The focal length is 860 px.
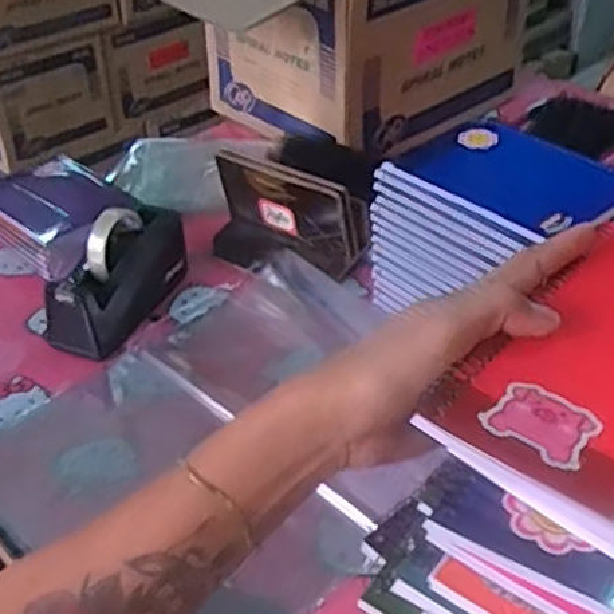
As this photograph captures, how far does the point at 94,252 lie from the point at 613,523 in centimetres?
82.7

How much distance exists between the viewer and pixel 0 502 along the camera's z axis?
0.877 m

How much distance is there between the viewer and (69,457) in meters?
0.902

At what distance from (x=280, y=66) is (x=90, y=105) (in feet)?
4.717

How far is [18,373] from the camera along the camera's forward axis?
3.323 feet

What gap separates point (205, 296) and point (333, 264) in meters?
0.176

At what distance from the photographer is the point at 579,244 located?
1.425 feet

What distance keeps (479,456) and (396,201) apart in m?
0.574

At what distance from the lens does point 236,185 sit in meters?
1.170

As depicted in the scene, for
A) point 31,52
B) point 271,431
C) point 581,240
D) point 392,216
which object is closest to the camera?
point 271,431

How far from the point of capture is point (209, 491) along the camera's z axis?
0.386 meters

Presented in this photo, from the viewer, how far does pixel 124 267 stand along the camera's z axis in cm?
103.3

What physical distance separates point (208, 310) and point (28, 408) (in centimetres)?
25.8

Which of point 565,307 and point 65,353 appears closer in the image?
point 565,307

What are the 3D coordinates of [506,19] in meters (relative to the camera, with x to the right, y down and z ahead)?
(0.334, -0.482, 1.469)

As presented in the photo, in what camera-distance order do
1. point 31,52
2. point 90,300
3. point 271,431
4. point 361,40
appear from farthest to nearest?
1. point 31,52
2. point 361,40
3. point 90,300
4. point 271,431

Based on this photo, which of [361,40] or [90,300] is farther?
[361,40]

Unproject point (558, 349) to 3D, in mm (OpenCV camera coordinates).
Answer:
(111, 19, 382)

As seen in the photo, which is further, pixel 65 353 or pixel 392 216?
pixel 65 353

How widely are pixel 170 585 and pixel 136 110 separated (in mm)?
2563

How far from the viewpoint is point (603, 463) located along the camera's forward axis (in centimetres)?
33.0

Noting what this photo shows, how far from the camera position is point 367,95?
4.297 ft

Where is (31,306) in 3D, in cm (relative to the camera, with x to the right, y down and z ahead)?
(-35.4, 0.0, 109.9)
